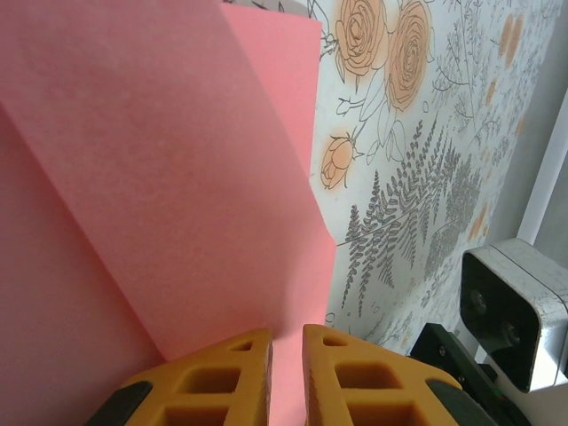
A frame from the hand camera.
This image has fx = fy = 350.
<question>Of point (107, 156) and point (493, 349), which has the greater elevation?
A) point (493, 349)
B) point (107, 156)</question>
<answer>A)</answer>
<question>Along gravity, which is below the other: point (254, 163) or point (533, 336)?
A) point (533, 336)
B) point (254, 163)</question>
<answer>B)</answer>
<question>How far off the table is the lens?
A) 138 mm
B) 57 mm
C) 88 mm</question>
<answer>B)</answer>
